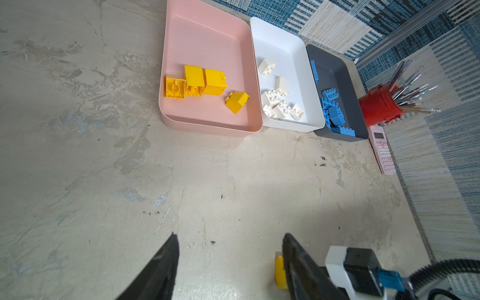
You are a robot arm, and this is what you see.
<question>In the frame, is the pink tray @ column 209, row 40 right or left of the jaws?</question>
<answer>Left</answer>
<question>As seen from the wrist camera, should the yellow brick @ column 175, row 83 be pushed left or right so that it lines up with the gripper?</question>
<answer>Right</answer>
<question>Suppose the gripper slides to the right. Is it moving toward the yellow lego @ column 215, row 84? Reply YES or NO.</question>
<answer>NO</answer>
<question>In which vertical direction within the image would the gripper move away from the pink tray @ column 209, row 40?</question>
<answer>Down</answer>
